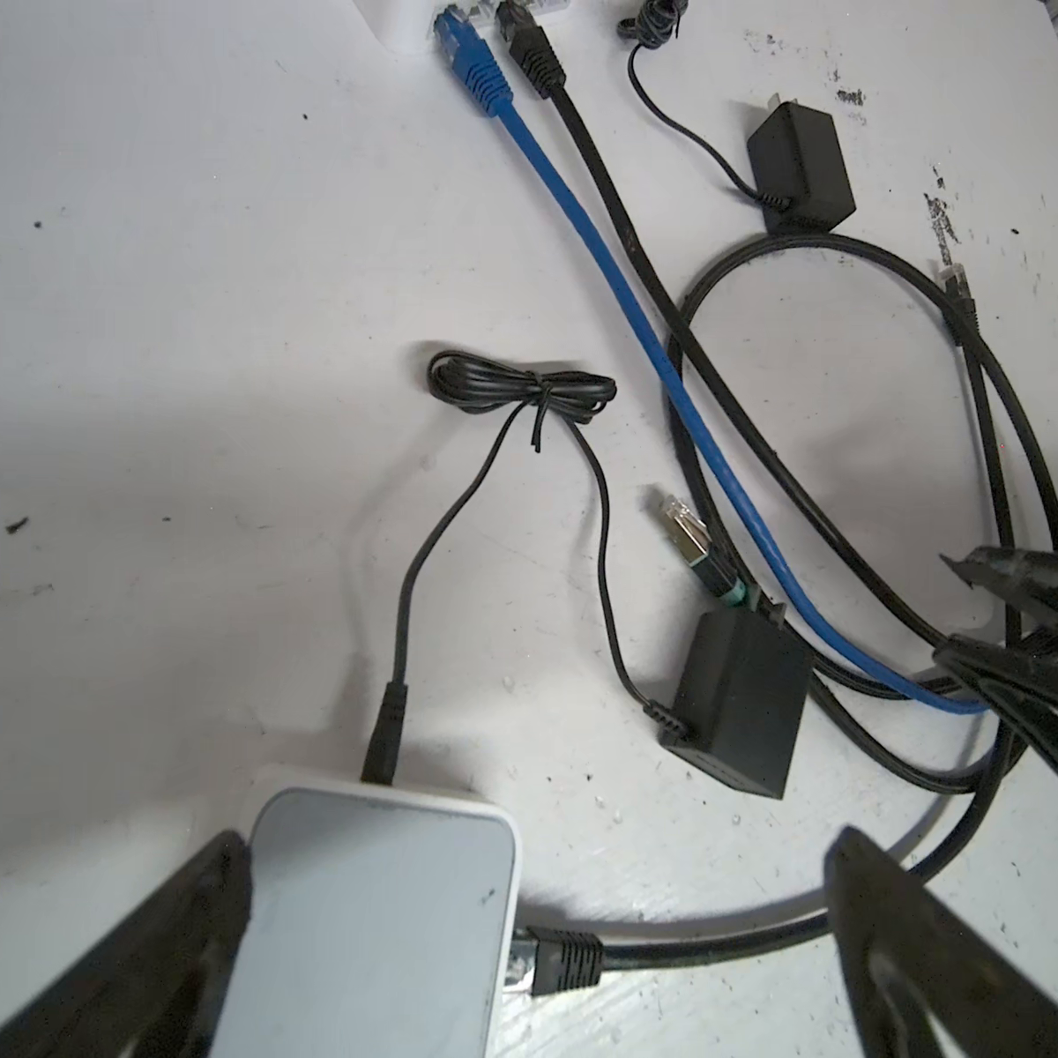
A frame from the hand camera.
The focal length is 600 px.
Viewing this photo on a small screen that starts at the top and scrolls down, which of the black power adapter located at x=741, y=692 or the plug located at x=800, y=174 comes into view first?
Options: the plug | the black power adapter
Answer:
the plug
Which has less clearance from the photo's bottom edge, the black power adapter or the plug?
Options: the plug | the black power adapter
Answer:
the black power adapter
Pushing it toward the image centre, which direction does the plug go: left or right?
Options: left | right
Answer:
left
